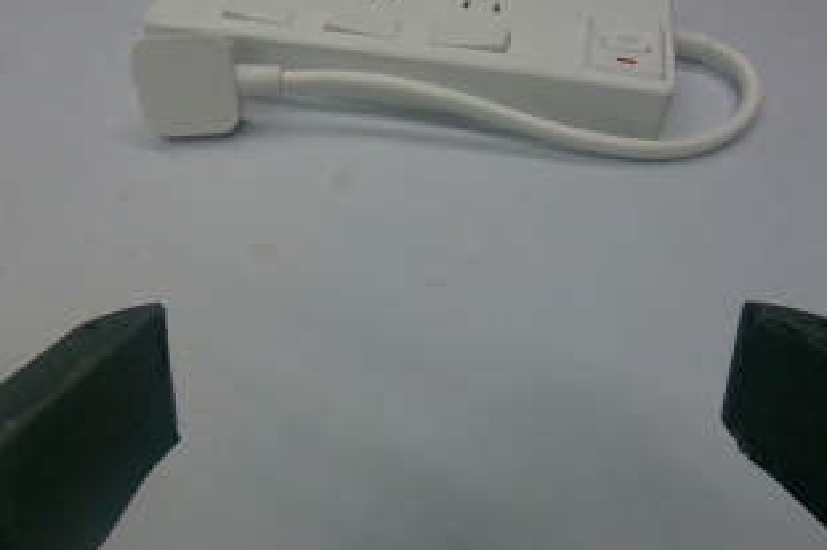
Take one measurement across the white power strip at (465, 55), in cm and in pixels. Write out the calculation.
Real size ≈ 23.9 cm
Edge pixels: (140, 40), (750, 70)
Size in pixels = sqrt((750 - 140)^2 + (70 - 40)^2) = 611 px
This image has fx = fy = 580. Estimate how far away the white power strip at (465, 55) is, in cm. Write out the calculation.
Depth = focal length * real size / size in pixels = 580 * 23.9 / 611 = 22.7 cm
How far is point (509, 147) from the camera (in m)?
0.223
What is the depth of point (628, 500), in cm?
14.3
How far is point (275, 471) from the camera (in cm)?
14.9
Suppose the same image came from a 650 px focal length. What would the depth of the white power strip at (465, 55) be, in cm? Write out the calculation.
Depth = focal length * real size / size in pixels = 650 * 23.9 / 611 = 25.4 cm
